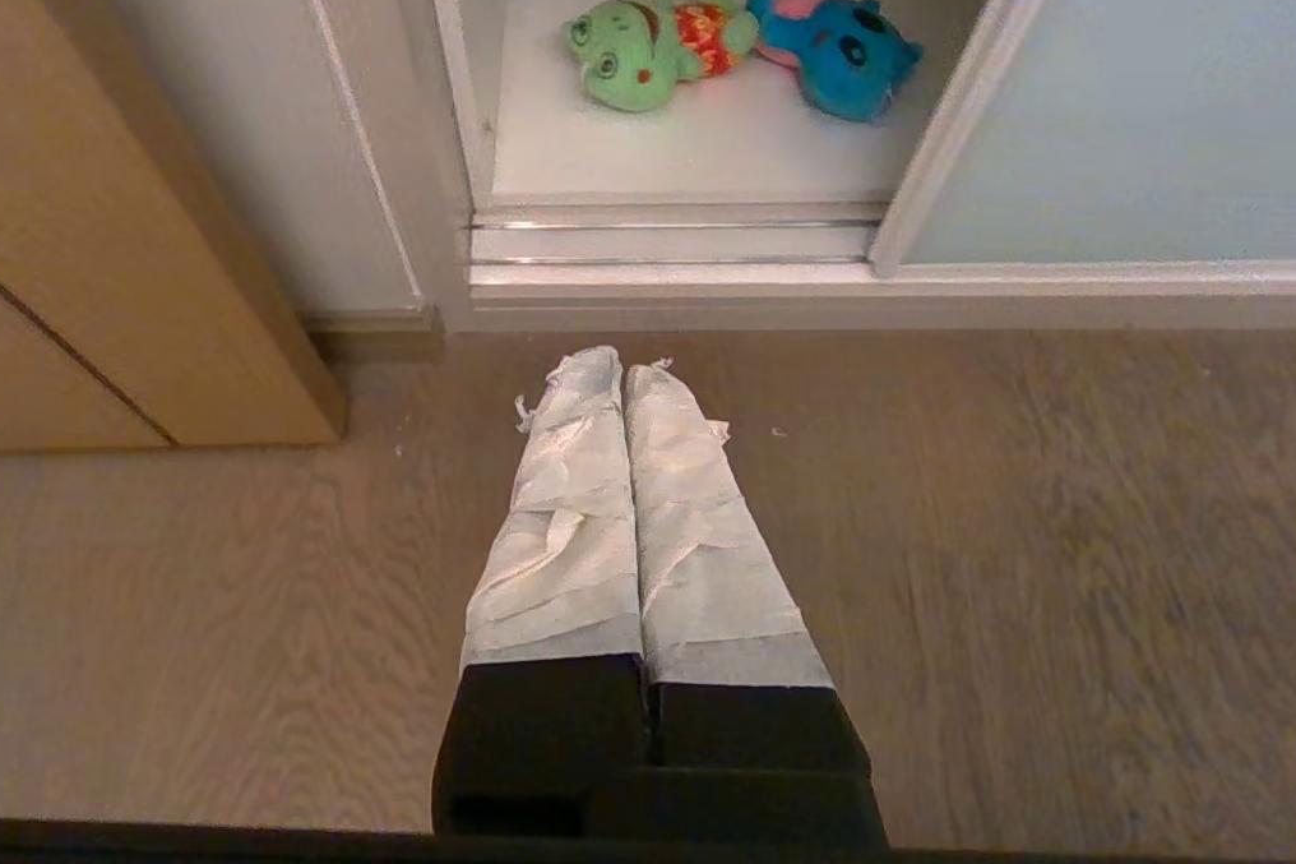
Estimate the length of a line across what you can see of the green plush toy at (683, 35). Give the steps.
Real size: about 17.3 cm
Edge pixels: (581, 73), (748, 12)
Size in the image = sqrt((748 - 581)^2 + (73 - 12)^2) = 178 px
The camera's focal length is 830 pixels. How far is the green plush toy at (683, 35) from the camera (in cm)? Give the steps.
Distance from the camera = focal length * real size / size in the image = 830 * 17.3 / 178 = 80.7 cm
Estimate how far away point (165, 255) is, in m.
0.513
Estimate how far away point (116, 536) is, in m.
0.780
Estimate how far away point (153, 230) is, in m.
0.489
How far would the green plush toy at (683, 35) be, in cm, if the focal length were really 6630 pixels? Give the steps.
Distance from the camera = focal length * real size / size in the image = 6630 * 17.3 / 178 = 644.4 cm
